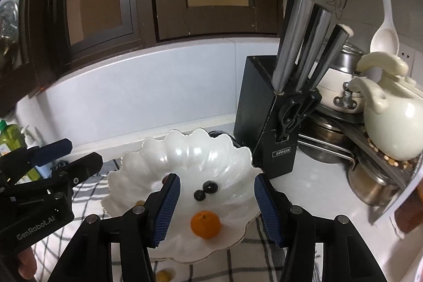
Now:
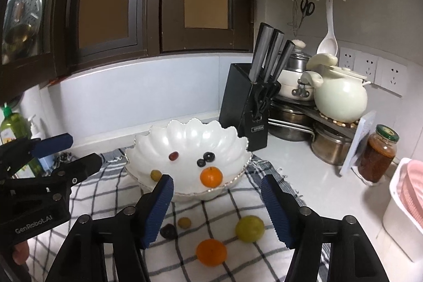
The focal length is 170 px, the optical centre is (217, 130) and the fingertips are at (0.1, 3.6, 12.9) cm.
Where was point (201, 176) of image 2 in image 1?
[192, 223]
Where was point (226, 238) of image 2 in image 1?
out of view
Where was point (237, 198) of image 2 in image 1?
[235, 255]
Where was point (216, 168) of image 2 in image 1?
[212, 214]
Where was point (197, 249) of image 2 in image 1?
out of view
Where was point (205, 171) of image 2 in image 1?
[197, 217]
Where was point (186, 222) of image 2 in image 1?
[165, 278]
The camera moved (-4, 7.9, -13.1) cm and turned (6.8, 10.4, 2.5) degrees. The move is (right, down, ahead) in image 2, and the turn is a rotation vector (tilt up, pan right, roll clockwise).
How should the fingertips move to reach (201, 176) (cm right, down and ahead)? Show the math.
Match in image 1: (192, 223)
Lens distortion: too large to triangulate
Depth by eye: about 33.7 cm
Right of the camera: about -3.2 cm
Down from the camera: about 9.3 cm
Offset = (right, down, depth) - fingertips = (-3.2, 9.3, 33.7) - (0.1, 3.6, 12.9) = (-3.3, 5.7, 20.8) cm
Would closing now pinch that exact spot? no
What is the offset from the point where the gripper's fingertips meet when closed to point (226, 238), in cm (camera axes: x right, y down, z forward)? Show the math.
Match in image 1: out of view, so can't triangulate
Depth by eye: about 24.2 cm
Right of the camera: about 1.5 cm
Down from the camera: about 18.0 cm
Offset = (right, down, depth) - fingertips = (1.5, 18.0, 24.2) - (0.1, 3.6, 12.9) = (1.4, 14.4, 11.3) cm
Would closing now pinch that exact spot? no
